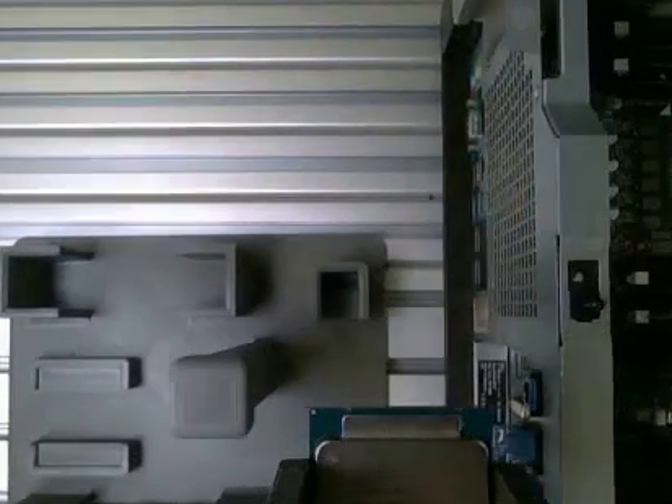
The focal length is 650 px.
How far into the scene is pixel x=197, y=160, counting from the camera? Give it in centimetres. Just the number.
38.8

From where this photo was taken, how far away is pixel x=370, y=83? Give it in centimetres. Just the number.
38.7

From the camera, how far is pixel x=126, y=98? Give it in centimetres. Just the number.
39.3

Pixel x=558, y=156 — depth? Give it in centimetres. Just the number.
20.5

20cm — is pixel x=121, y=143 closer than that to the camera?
no

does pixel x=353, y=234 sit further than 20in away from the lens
no

